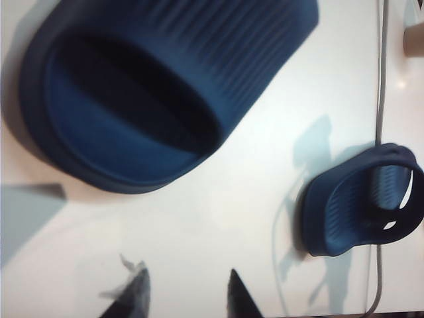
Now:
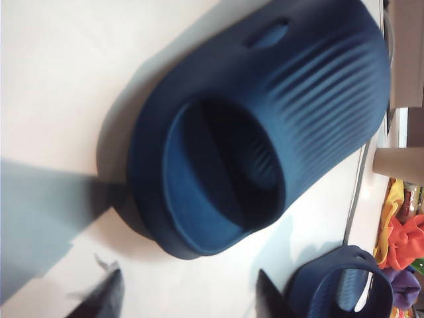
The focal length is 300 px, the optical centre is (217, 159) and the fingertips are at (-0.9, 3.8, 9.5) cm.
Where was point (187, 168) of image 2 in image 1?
[100, 109]
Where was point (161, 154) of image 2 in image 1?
[47, 104]
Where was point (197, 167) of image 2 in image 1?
[114, 107]
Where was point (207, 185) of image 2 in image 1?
[137, 121]
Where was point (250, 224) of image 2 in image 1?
[205, 148]
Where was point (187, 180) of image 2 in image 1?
[105, 121]
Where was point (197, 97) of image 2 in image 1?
[64, 36]
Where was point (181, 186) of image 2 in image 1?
[97, 129]
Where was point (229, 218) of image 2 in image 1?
[178, 146]
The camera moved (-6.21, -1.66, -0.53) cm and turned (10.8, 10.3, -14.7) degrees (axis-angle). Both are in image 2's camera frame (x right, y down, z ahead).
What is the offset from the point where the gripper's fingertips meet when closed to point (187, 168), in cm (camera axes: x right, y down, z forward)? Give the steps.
Same point in image 1: (100, 109)
Lens distortion: small
Without the rotation = (100, 109) rotated by (-10.8, -10.3, 14.7) degrees = (48, 127)
Disparity in x = 48 - 187 = -139 px
Pixels from centre = 48 - 217 = -169 px
Depth = (focal length * move right - pixels from centre * move ahead) / disparity = (300 * (-6.21) - (-169) * (-0.53)) / (-139) = (-1863 - 89.57) / (-139) = -1952.57 / (-139) = 14.0 cm
Right of the camera = (x - centre x) * depth / focal length = (187 - 217) * 14.0 / 300 = -1.4 cm
Down from the camera = (y - centre y) * depth / focal length = (168 - 159) * 14.0 / 300 = 0.4 cm
From the fingertips = (right, down, depth) - fingertips = (-1.4, 0.4, 14.0) - (-0.9, 3.8, 9.5) = (-0.5, -3.4, 4.5) cm
Between the fingers? no
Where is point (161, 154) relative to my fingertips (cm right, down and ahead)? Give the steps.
Same point in image 1: (47, 104)
Lens distortion: small
Without the rotation = (47, 104) rotated by (-10.8, -10.3, 14.7) degrees = (-10, 105)
Disparity in x = -10 - 161 = -171 px
Pixels from centre = -10 - 217 = -227 px
Depth = (focal length * move right - pixels from centre * move ahead) / disparity = (300 * (-6.21) - (-227) * (-0.53)) / (-171) = (-1863 - 120.31) / (-171) = -1983.31 / (-171) = 11.6 cm
Right of the camera = (x - centre x) * depth / focal length = (161 - 217) * 11.6 / 300 = -2.2 cm
Down from the camera = (y - centre y) * depth / focal length = (154 - 159) * 11.6 / 300 = -0.2 cm
From the fingertips = (right, down, depth) - fingertips = (-2.2, -0.2, 11.6) - (-0.9, 3.8, 9.5) = (-1.3, -4.0, 2.1) cm
Between the fingers? no
